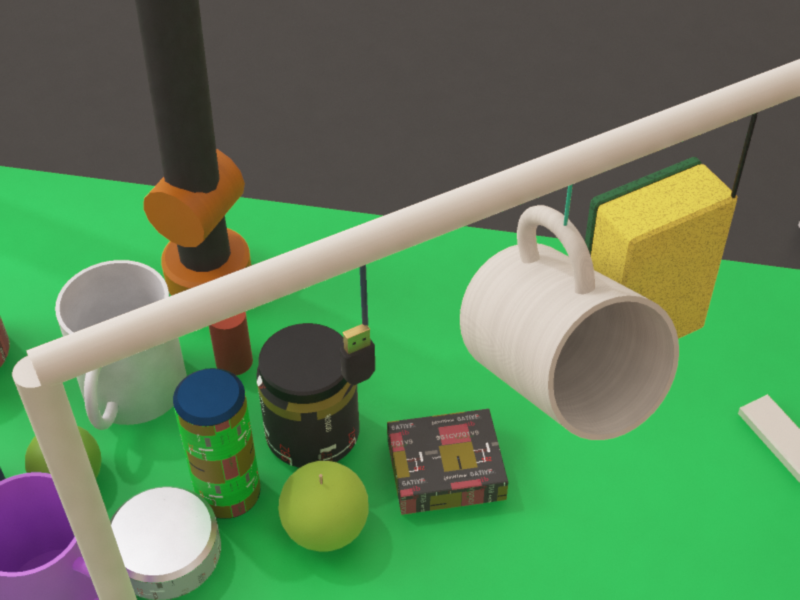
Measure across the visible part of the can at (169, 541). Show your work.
Actual size ≈ 8.7 cm
Endpoints: (152, 488), (187, 592)
Size in the image = √((187 − 152)² + (592 − 488)²) = 110 px
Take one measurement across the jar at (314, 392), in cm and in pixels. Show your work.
Actual size ≈ 7.6 cm
Endpoints: (260, 401), (356, 386)
Size in the image = √((356 − 260)² + (401 − 386)²) = 97 px
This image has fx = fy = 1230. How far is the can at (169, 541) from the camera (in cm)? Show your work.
Depth = focal length × actual size ÷ size in the image = 1230 × 8.7 ÷ 110 = 97.3 cm
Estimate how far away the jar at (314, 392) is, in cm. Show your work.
Depth = focal length × actual size ÷ size in the image = 1230 × 7.6 ÷ 97 = 96.4 cm
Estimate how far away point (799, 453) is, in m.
1.010
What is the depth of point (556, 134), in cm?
266.9
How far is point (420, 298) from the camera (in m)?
1.143
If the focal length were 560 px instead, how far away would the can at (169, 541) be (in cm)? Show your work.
Depth = focal length × actual size ÷ size in the image = 560 × 8.7 ÷ 110 = 44.3 cm
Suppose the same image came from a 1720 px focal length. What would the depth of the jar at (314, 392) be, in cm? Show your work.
Depth = focal length × actual size ÷ size in the image = 1720 × 7.6 ÷ 97 = 134.8 cm
